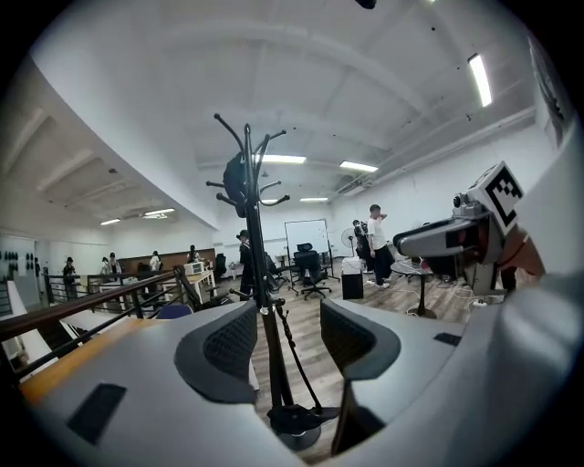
<question>Determine whether the spot at pixel 300,144 or the spot at pixel 309,336 is closer to the camera.
A. the spot at pixel 309,336
B. the spot at pixel 300,144</question>
<answer>A. the spot at pixel 309,336</answer>
<question>Distance of the spot at pixel 359,145 from the lens?
A. 11 ft
B. 6 ft</question>
<answer>A. 11 ft</answer>
<question>What's the camera's distance to the spot at pixel 344,223?
A. 19 ft
B. 75 ft
C. 37 ft
D. 9 ft</question>
<answer>A. 19 ft</answer>
<question>I'm wondering how far the spot at pixel 227,233 is from the spot at pixel 359,145.
A. 18 ft
B. 8 ft
C. 4 ft</question>
<answer>A. 18 ft</answer>
<question>Tell me the distance from the viewpoint to the spot at pixel 227,233.
A. 10 ft
B. 17 ft</question>
<answer>B. 17 ft</answer>
<question>Taking depth into account, what's the distance between the spot at pixel 300,144 and the spot at pixel 344,223?
A. 12 ft
B. 8 ft
C. 5 ft</question>
<answer>A. 12 ft</answer>
